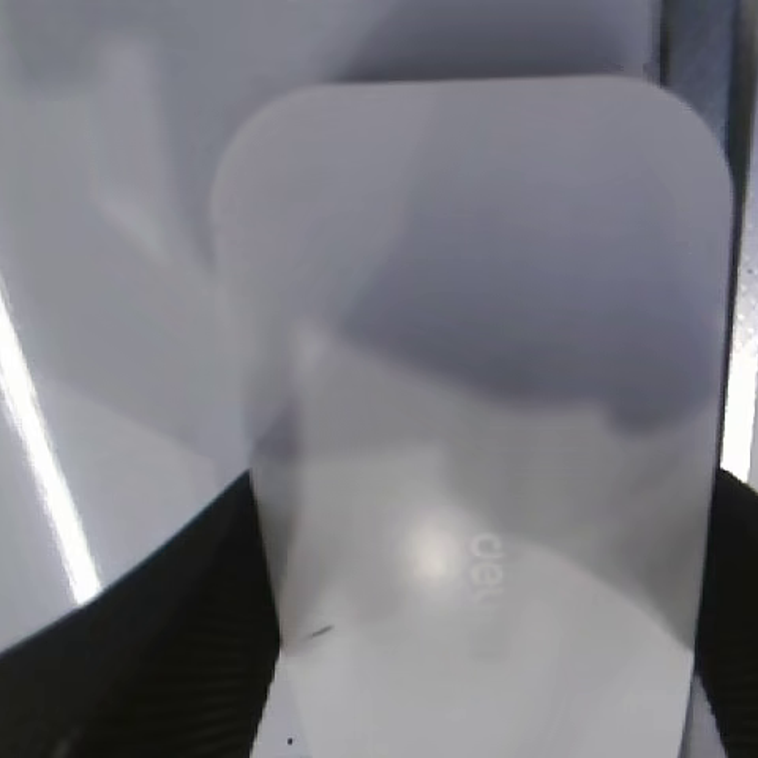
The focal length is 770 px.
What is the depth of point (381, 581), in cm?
10.9
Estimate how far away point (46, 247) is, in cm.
12.1
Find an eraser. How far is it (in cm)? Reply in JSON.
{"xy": [476, 428], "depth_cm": 10.1}
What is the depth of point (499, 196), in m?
0.092
